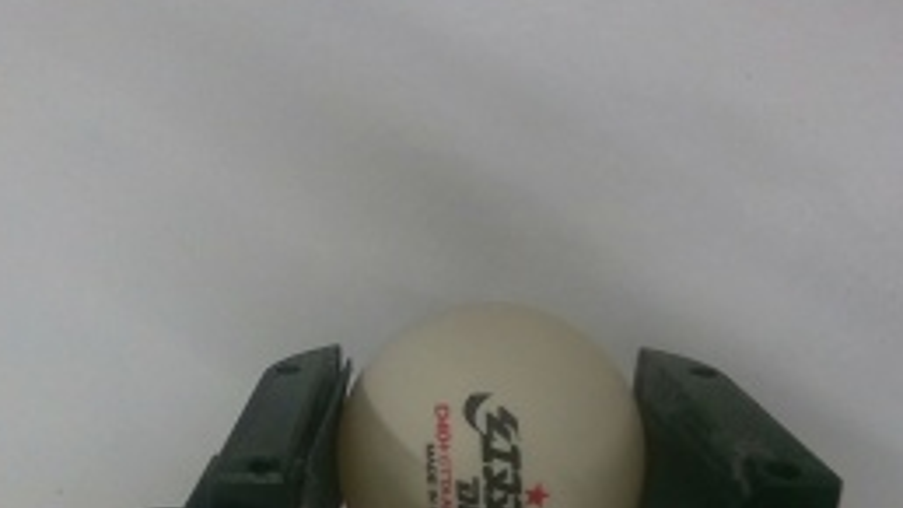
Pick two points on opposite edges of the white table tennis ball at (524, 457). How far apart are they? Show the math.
Actual size: about 3.4 cm
Endpoints: (341, 457), (642, 457)
Size in the image = 642 - 341 = 301 px
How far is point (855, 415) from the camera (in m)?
0.179
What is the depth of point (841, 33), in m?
0.196
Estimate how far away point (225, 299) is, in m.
0.180
